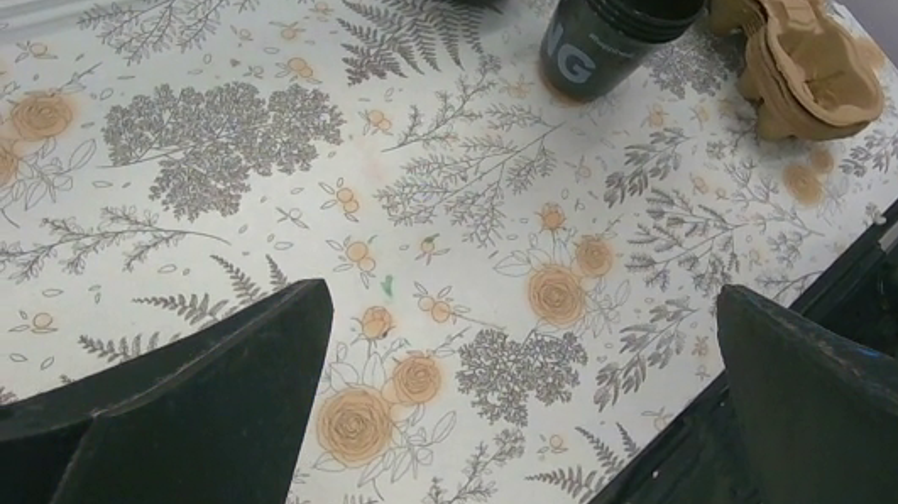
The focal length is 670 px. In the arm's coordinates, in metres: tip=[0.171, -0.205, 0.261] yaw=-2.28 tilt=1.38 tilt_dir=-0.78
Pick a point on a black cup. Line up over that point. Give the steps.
Black cup: at (592, 26)
Spot straight below the gripper: (347, 453)
Error right in the picture ~ 0.103 m
Error up in the picture ~ 0.252 m
Picture right, in the arm's axes = (cos(yaw), sin(yaw)) = (cos(-2.28), sin(-2.28)) = (-0.651, -0.759)
Picture up, in the arm's axes = (-sin(yaw), cos(yaw)) = (0.759, -0.651)
Move = error right * picture right + error up * picture up = 0.103 * (-0.651, -0.759) + 0.252 * (0.759, -0.651) = (0.124, -0.242) m
Goal = tip + move = (0.171, -0.205) + (0.124, -0.242) = (0.295, -0.447) m
Distance to move = sqrt(0.124**2 + (-0.242)**2) = 0.272 m
Already lined up (within 0.02 m)? 0.272 >= 0.02, so no
